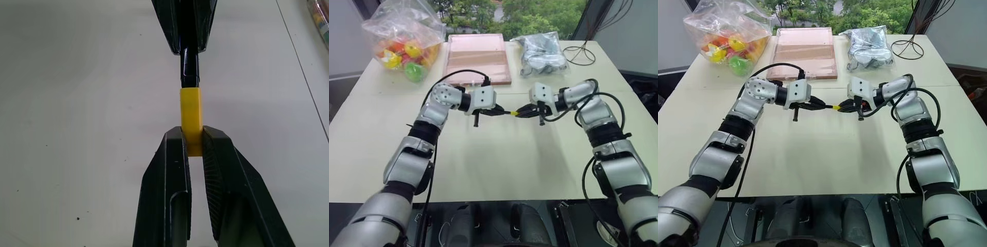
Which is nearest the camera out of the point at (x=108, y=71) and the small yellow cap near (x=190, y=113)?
small yellow cap near (x=190, y=113)
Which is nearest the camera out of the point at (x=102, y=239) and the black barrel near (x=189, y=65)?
black barrel near (x=189, y=65)
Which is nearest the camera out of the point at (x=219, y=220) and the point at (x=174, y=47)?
point at (x=219, y=220)
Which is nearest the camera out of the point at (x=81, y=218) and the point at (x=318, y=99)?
point at (x=81, y=218)
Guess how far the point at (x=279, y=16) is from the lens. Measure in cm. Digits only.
27.9
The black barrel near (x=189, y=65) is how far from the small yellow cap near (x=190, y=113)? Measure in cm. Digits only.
2.5
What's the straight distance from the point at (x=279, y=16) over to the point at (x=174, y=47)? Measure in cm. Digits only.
26.2
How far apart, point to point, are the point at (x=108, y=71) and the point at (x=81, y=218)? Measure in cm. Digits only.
13.2
